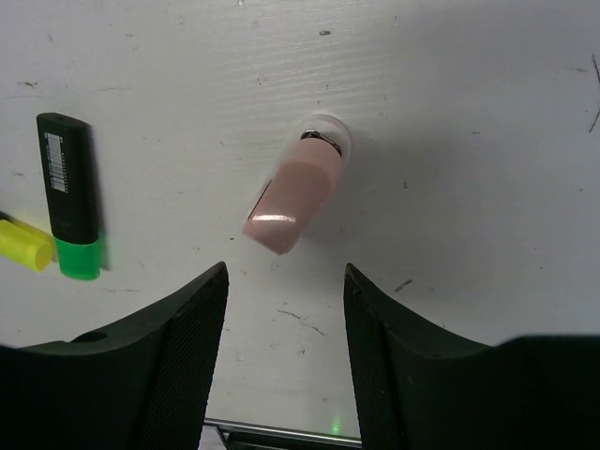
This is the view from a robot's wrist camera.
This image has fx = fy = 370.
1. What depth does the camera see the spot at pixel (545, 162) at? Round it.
~15 centimetres.
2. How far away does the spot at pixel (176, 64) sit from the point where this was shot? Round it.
~16 centimetres.
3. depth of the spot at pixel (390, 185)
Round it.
~17 centimetres.
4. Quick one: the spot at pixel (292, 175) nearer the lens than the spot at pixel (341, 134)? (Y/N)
Y.
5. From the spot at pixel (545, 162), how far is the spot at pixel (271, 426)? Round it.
~29 centimetres.
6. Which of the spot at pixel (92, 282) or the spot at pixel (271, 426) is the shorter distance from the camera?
The spot at pixel (92, 282).
